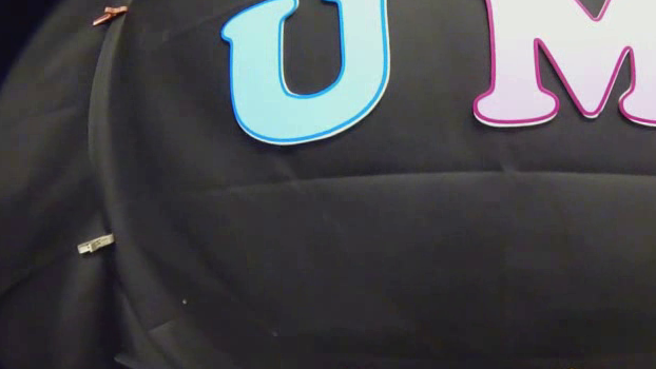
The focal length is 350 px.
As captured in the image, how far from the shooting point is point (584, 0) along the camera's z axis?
12.64 inches

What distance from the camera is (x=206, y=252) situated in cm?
66.0

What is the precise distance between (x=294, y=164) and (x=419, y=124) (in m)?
0.201

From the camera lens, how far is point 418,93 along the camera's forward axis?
0.443 m

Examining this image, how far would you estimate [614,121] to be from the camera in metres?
0.330

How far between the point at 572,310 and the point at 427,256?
244mm

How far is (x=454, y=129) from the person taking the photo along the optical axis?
0.429m

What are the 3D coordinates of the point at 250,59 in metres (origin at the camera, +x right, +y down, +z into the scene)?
(-0.154, -0.242, 0.553)

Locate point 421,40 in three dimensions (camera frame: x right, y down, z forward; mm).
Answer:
(105, -231, 431)

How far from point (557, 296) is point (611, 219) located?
156 mm

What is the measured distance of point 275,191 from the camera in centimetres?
56.0

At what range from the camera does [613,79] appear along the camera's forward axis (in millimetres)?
323

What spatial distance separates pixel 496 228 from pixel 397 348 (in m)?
0.296

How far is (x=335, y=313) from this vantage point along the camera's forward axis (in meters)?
0.554

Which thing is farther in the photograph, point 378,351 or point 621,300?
point 378,351

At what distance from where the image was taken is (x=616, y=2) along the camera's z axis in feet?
0.980

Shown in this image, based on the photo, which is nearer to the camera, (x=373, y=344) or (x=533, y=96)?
(x=533, y=96)

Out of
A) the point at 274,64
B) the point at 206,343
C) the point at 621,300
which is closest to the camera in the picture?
the point at 621,300

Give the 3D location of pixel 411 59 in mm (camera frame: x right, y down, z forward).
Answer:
(97, -198, 440)

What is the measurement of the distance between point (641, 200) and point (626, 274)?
0.434ft

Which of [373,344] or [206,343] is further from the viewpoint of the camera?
[206,343]

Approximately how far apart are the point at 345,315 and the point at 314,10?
1.873ft

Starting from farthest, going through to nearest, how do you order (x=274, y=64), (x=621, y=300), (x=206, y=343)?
(x=206, y=343), (x=274, y=64), (x=621, y=300)
